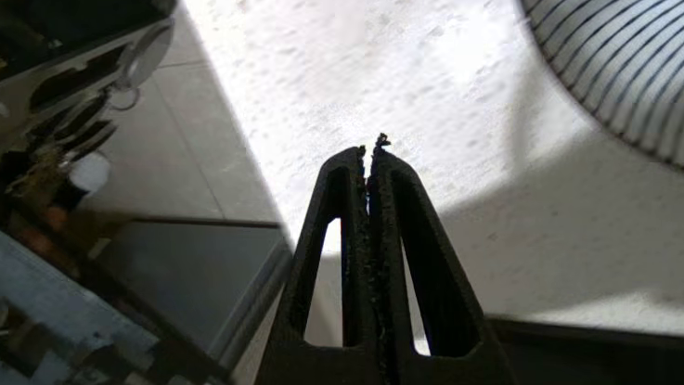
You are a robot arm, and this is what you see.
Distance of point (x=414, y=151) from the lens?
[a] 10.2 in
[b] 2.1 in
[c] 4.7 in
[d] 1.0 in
a
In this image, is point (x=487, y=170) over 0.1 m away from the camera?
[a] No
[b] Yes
b
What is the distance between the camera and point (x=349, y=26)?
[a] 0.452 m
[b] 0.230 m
b
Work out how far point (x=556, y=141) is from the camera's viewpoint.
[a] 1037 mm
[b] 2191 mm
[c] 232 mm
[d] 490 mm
c
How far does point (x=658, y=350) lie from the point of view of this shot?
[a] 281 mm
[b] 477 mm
a
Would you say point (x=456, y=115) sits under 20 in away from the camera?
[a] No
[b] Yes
b
